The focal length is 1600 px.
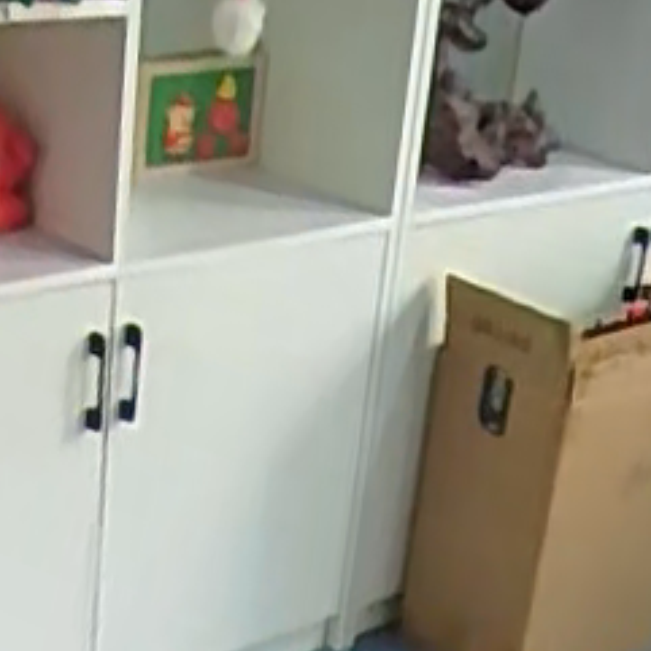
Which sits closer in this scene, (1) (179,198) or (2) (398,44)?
(2) (398,44)

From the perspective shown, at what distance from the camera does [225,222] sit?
2.015m

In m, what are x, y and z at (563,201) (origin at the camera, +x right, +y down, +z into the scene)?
(0.308, -0.161, 2.139)

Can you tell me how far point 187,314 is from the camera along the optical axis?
175.7 cm

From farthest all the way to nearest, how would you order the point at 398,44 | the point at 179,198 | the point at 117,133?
the point at 179,198 > the point at 398,44 > the point at 117,133

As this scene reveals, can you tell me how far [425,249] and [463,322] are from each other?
103 mm

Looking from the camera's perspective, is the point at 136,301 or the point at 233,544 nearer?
the point at 136,301

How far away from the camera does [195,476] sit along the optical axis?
1.853 m

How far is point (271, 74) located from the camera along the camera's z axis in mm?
1911

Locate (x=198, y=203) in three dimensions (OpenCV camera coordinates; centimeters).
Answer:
(-16.1, -15.4, 204.2)

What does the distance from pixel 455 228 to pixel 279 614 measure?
53.1 centimetres

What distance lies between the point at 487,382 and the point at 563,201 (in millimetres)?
290

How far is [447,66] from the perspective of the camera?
2097 mm

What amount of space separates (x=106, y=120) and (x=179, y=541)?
515mm

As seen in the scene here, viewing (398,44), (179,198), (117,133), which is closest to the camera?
(117,133)

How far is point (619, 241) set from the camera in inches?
89.26

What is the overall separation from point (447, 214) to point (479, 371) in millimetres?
201

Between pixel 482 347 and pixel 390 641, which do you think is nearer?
pixel 482 347

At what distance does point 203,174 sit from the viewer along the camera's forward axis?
203.0cm

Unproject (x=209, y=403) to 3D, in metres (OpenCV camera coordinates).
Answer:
(-0.133, 0.090, 1.837)

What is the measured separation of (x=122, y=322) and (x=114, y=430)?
0.125m

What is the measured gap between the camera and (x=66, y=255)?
5.527 feet

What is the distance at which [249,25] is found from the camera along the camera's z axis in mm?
1687
